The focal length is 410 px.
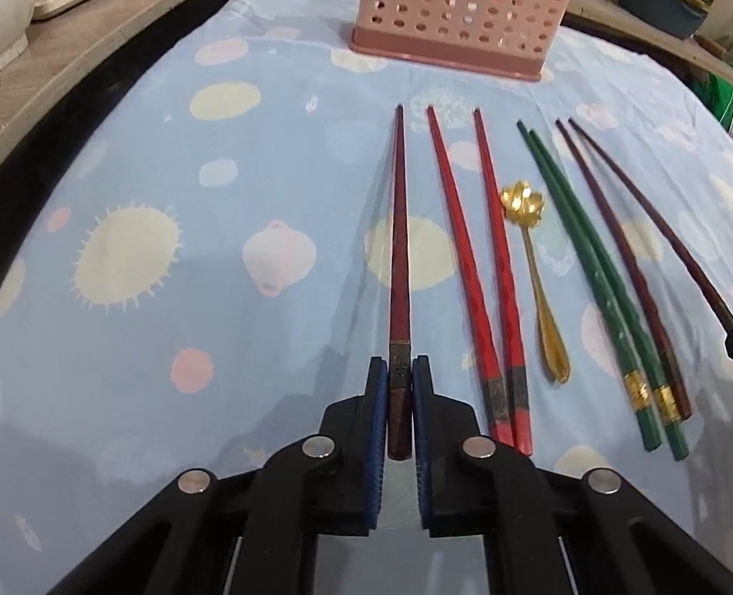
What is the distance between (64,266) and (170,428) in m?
0.113

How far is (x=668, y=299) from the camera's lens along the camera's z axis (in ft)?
0.640

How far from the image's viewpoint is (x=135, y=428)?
0.140 metres

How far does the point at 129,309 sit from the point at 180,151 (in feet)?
0.368

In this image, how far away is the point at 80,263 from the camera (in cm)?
17.7

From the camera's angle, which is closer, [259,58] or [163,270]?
[163,270]

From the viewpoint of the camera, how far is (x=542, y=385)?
165 millimetres

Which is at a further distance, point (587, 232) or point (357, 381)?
point (587, 232)

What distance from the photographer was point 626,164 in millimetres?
261

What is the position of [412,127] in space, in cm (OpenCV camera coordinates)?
(3.0, -11.3, 25.3)

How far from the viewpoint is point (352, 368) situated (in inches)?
6.45

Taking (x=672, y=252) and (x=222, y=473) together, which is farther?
(x=672, y=252)

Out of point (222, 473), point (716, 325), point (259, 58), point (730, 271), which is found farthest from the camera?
point (259, 58)

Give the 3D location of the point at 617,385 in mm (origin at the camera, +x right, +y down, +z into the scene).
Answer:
(119, 45, 165)

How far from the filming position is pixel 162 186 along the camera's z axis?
208 mm

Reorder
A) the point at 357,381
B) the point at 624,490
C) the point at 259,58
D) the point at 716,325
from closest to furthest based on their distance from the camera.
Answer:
1. the point at 624,490
2. the point at 357,381
3. the point at 716,325
4. the point at 259,58

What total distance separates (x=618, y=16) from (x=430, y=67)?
23.20 inches

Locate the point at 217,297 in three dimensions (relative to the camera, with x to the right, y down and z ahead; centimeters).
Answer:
(-6.7, 0.1, 17.5)

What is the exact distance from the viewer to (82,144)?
0.249 m

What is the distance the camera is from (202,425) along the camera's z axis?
14.5 cm

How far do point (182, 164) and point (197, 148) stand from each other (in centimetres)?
1.7

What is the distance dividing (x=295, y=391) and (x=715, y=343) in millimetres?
241

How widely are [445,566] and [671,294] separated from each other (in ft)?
0.658
